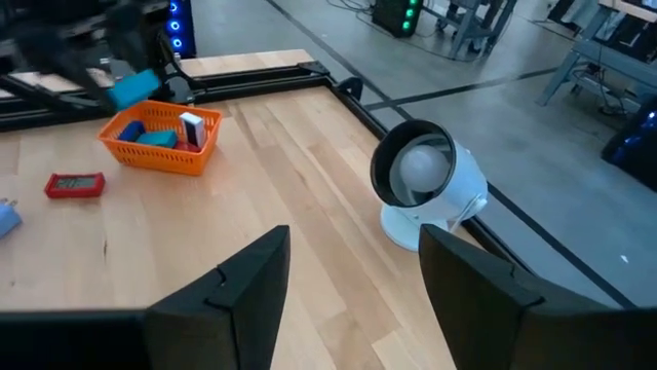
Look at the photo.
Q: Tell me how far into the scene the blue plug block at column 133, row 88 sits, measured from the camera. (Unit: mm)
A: 300 millimeters
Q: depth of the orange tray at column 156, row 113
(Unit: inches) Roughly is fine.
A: 22 inches
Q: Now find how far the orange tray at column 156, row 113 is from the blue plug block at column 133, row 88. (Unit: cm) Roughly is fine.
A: 28 centimeters
